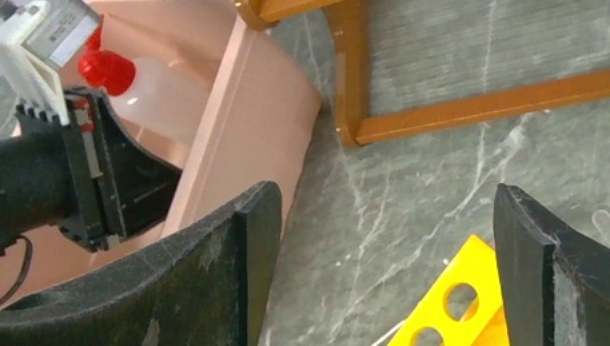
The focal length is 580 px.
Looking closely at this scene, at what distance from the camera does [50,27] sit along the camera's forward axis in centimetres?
34.2

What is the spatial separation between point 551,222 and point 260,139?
1.183 ft

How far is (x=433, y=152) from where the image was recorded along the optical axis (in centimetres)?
46.4

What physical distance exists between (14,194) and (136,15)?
8.69 inches

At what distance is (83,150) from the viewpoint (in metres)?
0.368

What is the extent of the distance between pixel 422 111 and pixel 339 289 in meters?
0.157

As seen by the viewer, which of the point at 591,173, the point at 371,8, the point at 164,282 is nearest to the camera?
the point at 164,282

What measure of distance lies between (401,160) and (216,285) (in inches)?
15.10

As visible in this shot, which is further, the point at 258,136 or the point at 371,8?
the point at 371,8

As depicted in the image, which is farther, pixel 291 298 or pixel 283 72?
pixel 291 298

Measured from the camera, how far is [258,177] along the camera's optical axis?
1.515ft

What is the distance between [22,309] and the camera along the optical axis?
80mm

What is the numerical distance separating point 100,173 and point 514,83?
301 millimetres

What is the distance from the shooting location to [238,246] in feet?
0.391

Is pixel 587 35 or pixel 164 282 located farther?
pixel 587 35

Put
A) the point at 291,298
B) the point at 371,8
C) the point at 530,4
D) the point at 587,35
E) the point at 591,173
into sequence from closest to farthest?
the point at 591,173, the point at 587,35, the point at 530,4, the point at 291,298, the point at 371,8

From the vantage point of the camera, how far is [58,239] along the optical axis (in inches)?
21.80

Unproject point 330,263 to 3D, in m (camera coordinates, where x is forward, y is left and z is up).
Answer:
(0.487, -0.023, -0.074)

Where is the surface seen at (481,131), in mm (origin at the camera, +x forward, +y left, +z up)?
(444, -140, 32)

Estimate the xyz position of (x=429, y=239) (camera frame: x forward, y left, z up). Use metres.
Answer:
(0.443, -0.096, -0.052)

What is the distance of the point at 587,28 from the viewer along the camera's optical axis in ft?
1.366

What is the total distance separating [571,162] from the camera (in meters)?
0.397

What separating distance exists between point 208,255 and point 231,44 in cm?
32.7
